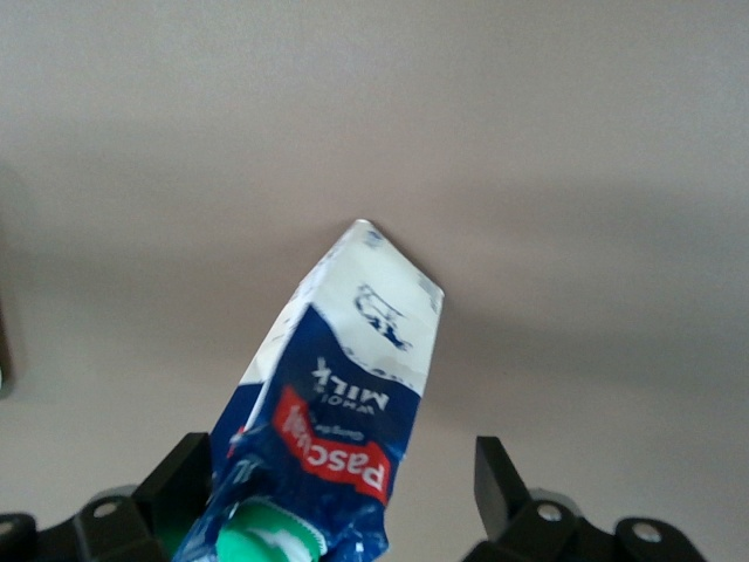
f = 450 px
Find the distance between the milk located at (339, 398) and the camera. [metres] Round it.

Around 0.16 metres.

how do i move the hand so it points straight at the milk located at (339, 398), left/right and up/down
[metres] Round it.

Left: 0.00 metres, then up: 0.02 metres.

